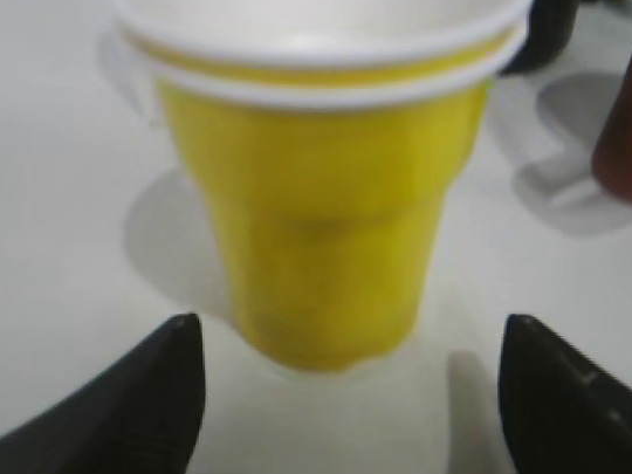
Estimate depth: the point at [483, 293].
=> 5.9 in.
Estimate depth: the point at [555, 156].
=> 7.8 in.
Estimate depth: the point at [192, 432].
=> 4.6 in.
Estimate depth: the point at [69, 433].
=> 3.1 in.
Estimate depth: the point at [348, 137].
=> 3.3 in.
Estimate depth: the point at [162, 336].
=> 4.3 in.
